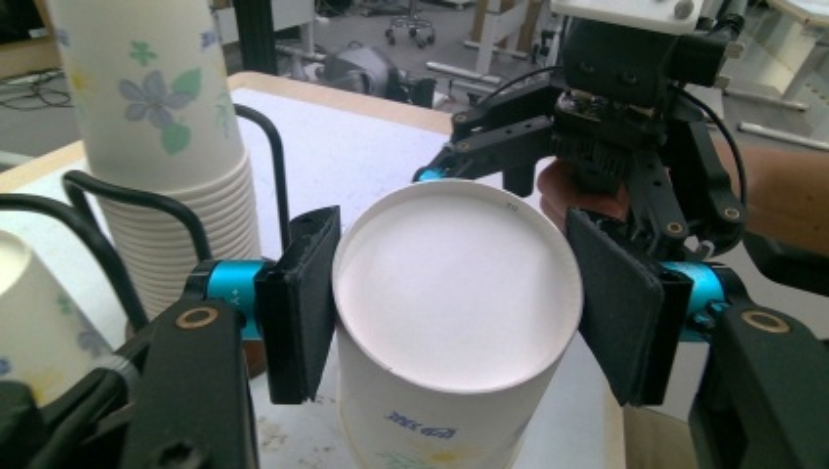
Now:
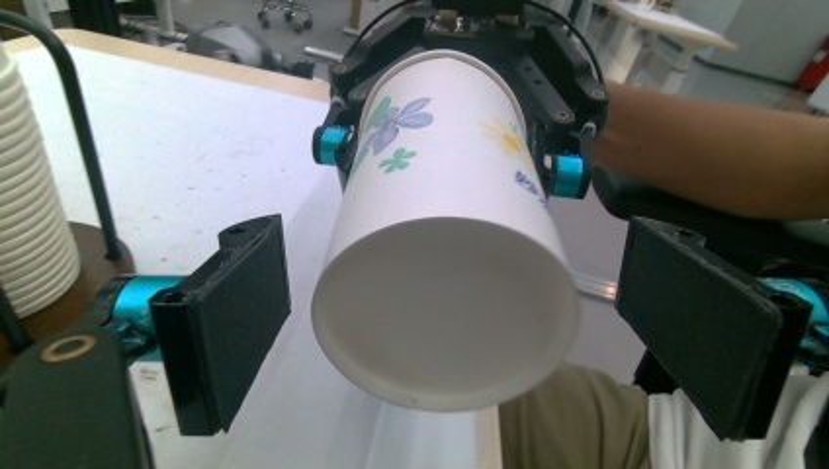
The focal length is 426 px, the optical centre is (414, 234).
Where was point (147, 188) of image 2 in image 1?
hidden
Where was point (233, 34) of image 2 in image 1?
[364, 54]
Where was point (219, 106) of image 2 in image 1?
[364, 143]
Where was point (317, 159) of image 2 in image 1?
hidden
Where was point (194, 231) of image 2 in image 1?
hidden
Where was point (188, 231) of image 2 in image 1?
hidden
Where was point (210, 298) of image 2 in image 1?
on the gripper
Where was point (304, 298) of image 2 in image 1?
hidden
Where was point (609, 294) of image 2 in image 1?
hidden
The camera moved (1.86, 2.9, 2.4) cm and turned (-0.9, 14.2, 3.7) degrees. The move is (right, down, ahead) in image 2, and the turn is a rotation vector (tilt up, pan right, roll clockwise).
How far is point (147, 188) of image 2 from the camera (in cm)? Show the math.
In image 1: hidden, so can't triangulate
Depth by eye ~ 31.6 cm
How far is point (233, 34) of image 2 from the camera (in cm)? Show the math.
In image 1: (364, 54)
Lens distortion: small
Without the rotation = (364, 54) rotated by (0.9, -14.2, -3.7) degrees = (238, 41)
Shift in y = 41 - 34 = 7 px, too small to triangulate
Depth by eye ~ 190.9 cm
